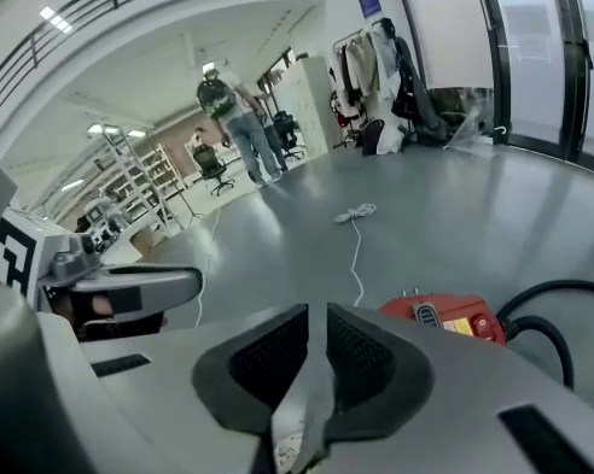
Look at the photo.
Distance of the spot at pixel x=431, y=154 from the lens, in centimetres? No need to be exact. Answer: 154cm
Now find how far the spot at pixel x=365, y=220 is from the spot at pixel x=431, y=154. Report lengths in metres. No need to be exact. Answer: 1.29m
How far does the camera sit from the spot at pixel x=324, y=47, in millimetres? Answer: 2023mm
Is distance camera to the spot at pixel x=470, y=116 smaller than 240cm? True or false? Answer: true
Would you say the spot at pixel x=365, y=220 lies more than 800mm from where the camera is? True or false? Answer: true
